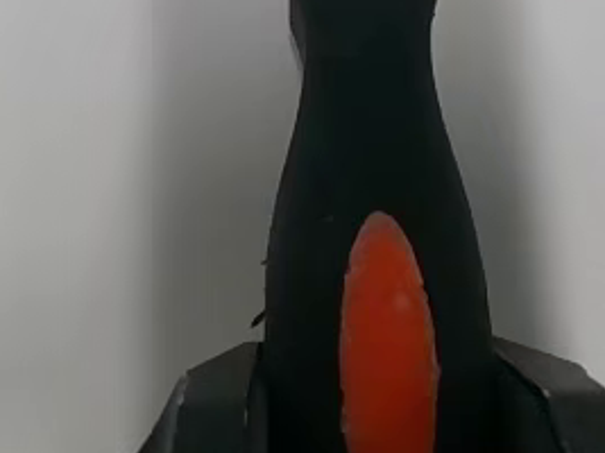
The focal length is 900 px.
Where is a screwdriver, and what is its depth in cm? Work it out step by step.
Position in the image: (379, 325)
Opposite edges: (271, 248), (477, 245)
Apparent size = sqrt((477 - 271)^2 + (248 - 245)^2) = 206 px
Physical size ≈ 1.9 cm
Distance from the camera = focal length * physical size / apparent size = 900 * 1.9 / 206 = 8.3 cm
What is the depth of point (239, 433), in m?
0.071
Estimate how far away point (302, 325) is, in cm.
8.1
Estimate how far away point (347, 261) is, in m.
0.082
